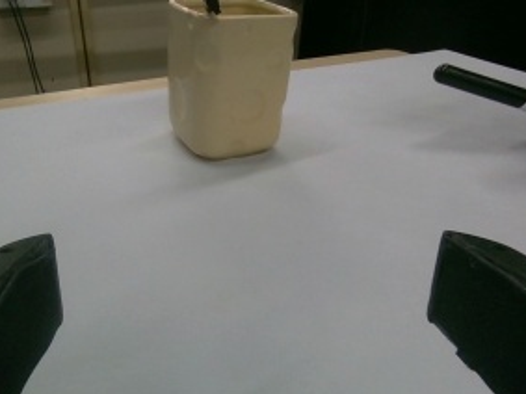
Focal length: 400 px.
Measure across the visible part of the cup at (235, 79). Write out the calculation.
True span ≈ 9.2 cm
Opposite edges: (170, 79), (287, 79)
Apparent span = 287 - 170 = 117 px
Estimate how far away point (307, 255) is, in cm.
24.4
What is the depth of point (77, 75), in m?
1.444
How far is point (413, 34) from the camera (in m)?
1.282
